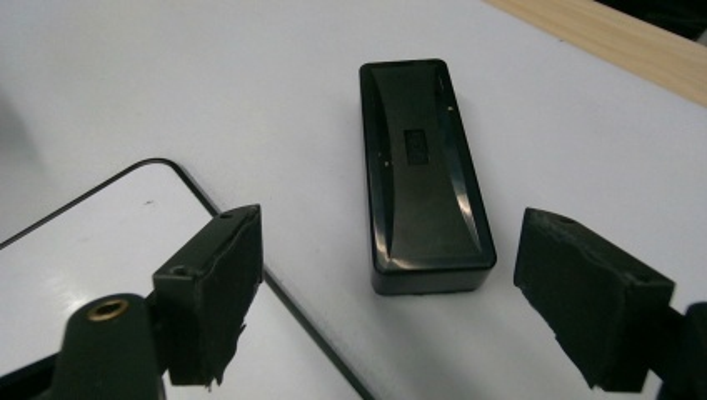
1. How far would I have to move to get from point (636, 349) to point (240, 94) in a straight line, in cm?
23.2 cm
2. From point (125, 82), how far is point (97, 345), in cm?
25.4 cm
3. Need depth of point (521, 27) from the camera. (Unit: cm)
25.6 cm
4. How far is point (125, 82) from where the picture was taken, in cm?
24.9 cm
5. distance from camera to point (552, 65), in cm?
23.4 cm
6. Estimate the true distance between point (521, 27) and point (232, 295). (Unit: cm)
27.2 cm
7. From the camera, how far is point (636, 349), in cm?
6.3 cm
